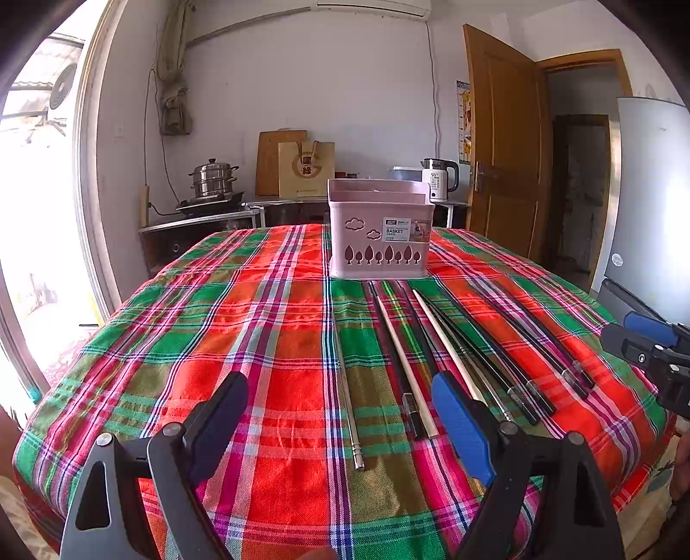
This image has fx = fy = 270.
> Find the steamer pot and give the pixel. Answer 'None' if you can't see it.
<214, 179>
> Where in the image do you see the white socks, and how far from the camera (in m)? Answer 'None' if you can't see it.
None
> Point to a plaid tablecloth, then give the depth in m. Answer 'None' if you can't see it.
<224, 328>, 0.259 metres
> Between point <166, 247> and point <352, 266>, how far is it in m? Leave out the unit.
1.456
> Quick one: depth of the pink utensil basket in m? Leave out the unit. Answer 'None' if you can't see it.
0.346
